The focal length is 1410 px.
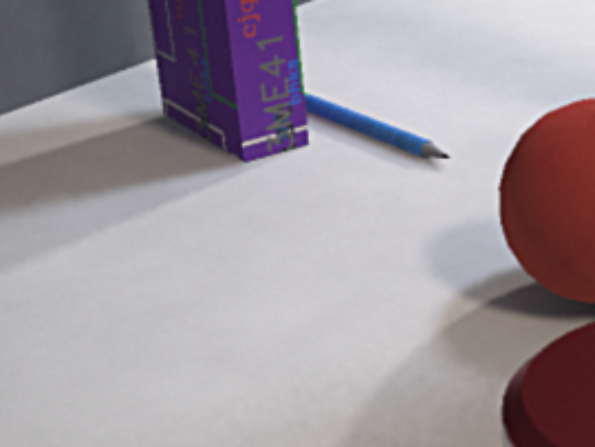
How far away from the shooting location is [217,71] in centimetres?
69.2

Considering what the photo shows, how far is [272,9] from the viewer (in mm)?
675

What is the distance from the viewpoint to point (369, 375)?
498 millimetres

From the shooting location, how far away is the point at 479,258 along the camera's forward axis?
1.891ft

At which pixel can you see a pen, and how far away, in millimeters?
[373, 128], 705 millimeters
